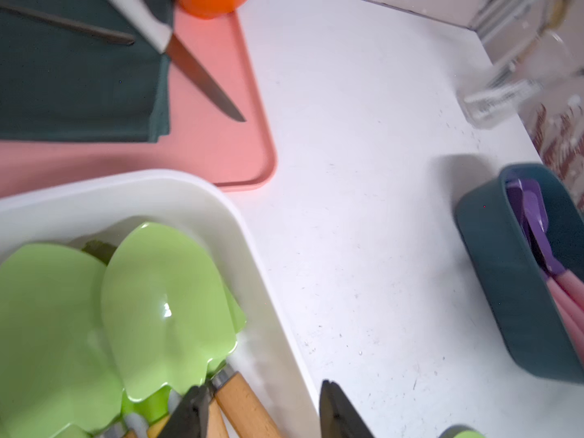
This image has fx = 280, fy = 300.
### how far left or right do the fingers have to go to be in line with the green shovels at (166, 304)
6.3 cm to the left

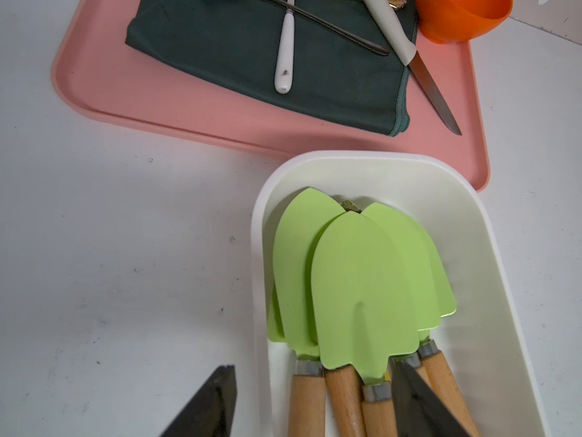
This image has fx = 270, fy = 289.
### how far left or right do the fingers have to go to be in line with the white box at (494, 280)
11.9 cm to the right

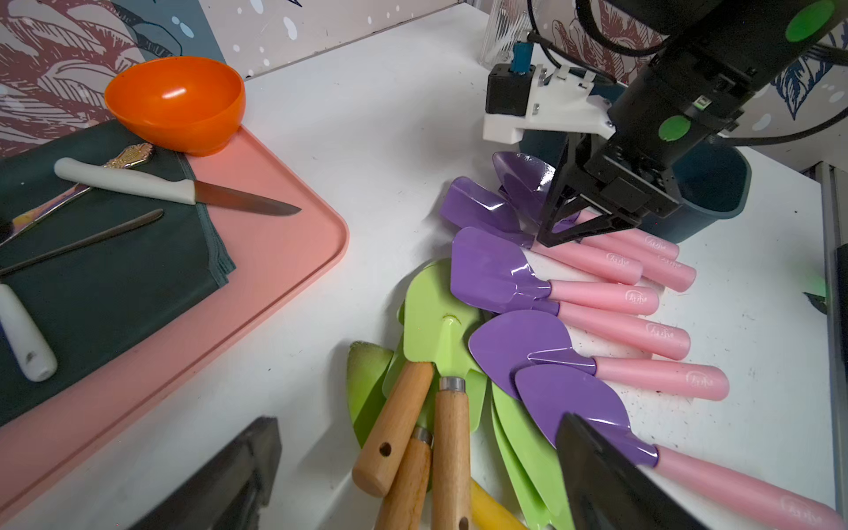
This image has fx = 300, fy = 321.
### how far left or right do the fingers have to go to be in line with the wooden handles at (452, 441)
2.1 cm to the right

